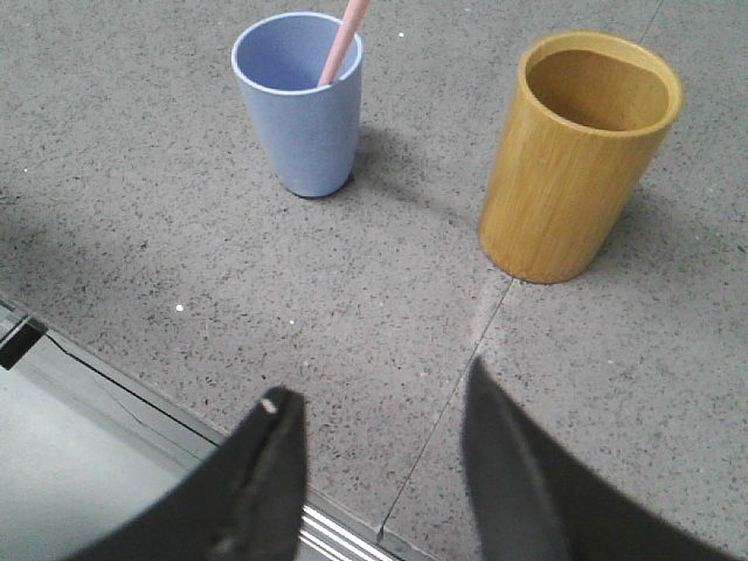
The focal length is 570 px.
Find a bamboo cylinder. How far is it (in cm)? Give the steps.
Location: (596, 105)
Edge pixels: (496, 263), (626, 39)
Span in the image = sqrt((626 - 496)^2 + (263 - 39)^2) = 259 px
Actual span ≈ 14.7 cm
Distance from the camera = focal length * actual span / span in the image = 570 * 14.7 / 259 = 32.4 cm
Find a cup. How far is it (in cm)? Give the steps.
Location: (305, 123)
Edge pixels: (246, 104), (359, 104)
Span in the image = 359 - 246 = 113 px
Actual span ≈ 6.9 cm
Distance from the camera = focal length * actual span / span in the image = 570 * 6.9 / 113 = 34.8 cm
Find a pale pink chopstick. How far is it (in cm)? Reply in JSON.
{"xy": [346, 26], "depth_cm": 28.8}
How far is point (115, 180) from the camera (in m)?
0.433
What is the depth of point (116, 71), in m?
0.503
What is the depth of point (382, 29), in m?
0.533
